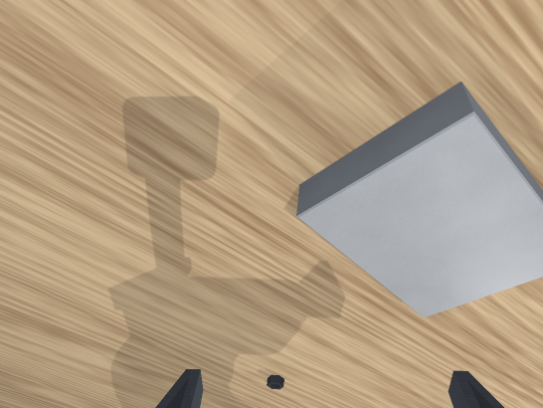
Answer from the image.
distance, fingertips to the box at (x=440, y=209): 9.8 cm
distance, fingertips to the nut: 26.8 cm
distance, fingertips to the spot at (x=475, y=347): 23.3 cm
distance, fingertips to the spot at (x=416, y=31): 12.4 cm
